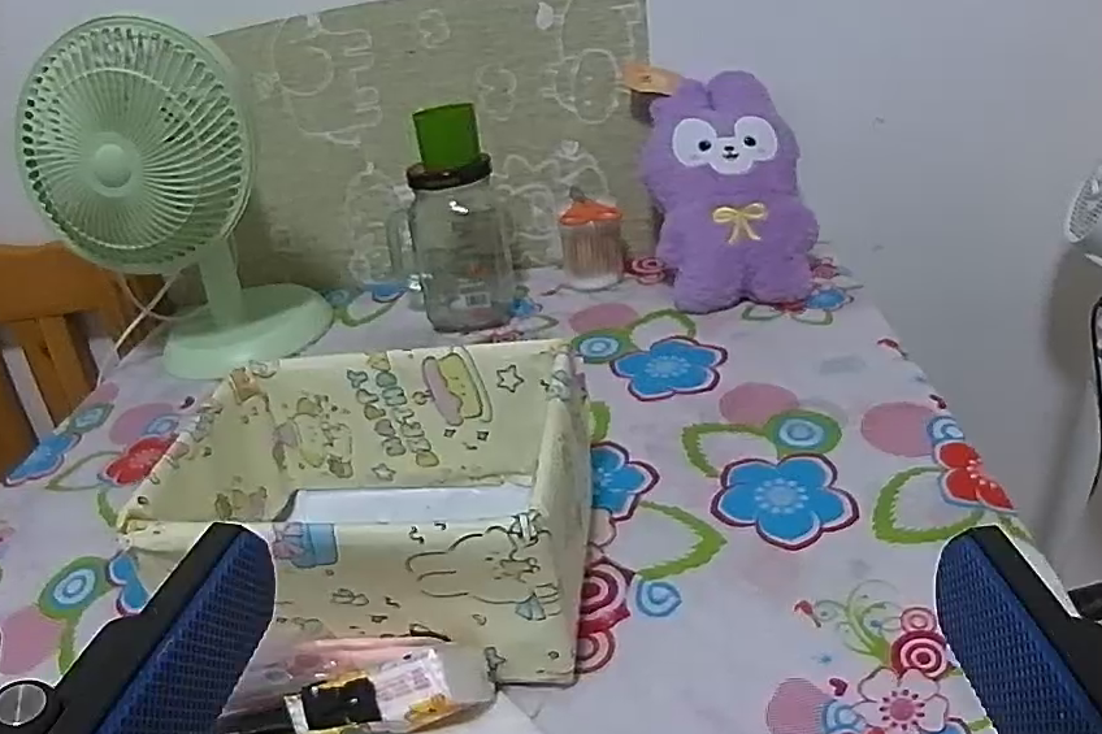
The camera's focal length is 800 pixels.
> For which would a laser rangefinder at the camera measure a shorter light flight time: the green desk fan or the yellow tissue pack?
the yellow tissue pack
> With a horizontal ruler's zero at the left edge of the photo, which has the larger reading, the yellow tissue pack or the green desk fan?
the yellow tissue pack
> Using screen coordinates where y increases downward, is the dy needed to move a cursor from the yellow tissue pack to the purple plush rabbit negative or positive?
negative
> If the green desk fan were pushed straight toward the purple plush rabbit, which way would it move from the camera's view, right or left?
right
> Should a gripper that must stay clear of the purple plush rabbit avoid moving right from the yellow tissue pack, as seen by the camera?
yes
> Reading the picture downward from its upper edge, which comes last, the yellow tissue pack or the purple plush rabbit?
the yellow tissue pack
